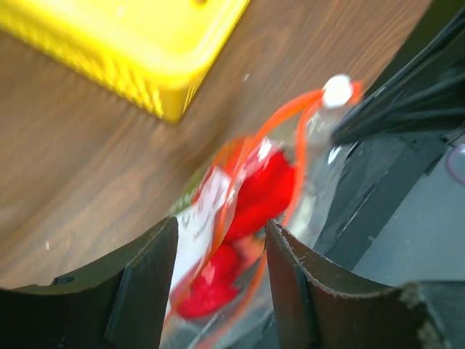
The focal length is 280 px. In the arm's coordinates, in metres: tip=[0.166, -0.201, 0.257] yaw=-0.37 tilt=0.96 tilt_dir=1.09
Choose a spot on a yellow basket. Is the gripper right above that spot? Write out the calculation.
Yellow basket: at (150, 50)
Spot straight below the gripper: (214, 220)
Error right in the image ~ -0.040 m
Error up in the image ~ 0.094 m
Image right, in the arm's axes = (cos(yaw), sin(yaw)) = (cos(-0.37), sin(-0.37)) = (0.932, -0.362)
Image up, in the arm's axes = (-sin(yaw), cos(yaw)) = (0.362, 0.932)
Move = error right * image right + error up * image up = -0.040 * (0.932, -0.362) + 0.094 * (0.362, 0.932) = (-0.003, 0.102) m
Goal = tip + move = (0.166, -0.201) + (-0.003, 0.102) = (0.163, -0.099) m
Distance to move = sqrt((-0.003)**2 + 0.102**2) = 0.102 m
Lined up (within 0.02 m)? 0.102 >= 0.02, so no
